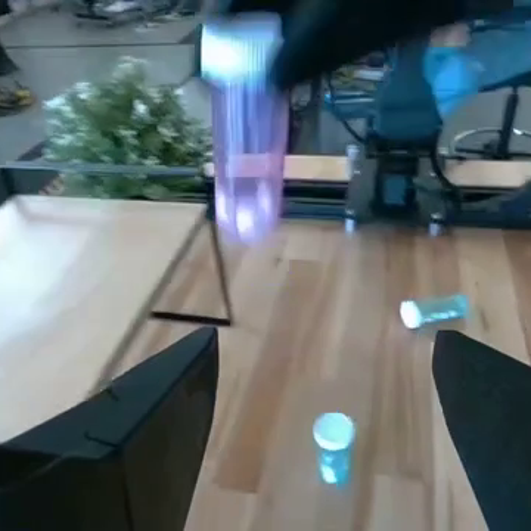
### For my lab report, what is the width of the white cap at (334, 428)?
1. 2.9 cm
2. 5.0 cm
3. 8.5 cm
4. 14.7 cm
1. 2.9 cm

